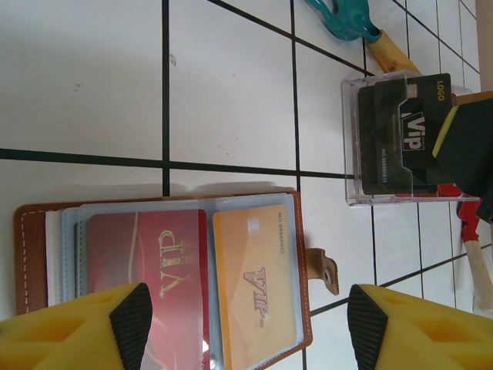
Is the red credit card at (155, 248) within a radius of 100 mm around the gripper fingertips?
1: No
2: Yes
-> 2: Yes
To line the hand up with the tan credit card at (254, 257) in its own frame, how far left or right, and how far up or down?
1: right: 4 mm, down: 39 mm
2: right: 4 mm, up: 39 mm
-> 1: right: 4 mm, down: 39 mm
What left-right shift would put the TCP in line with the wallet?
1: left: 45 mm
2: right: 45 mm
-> 2: right: 45 mm
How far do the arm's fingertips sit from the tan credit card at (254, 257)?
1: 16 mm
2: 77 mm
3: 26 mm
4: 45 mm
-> 2: 77 mm
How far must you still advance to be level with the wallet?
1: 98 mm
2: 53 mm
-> 1: 98 mm
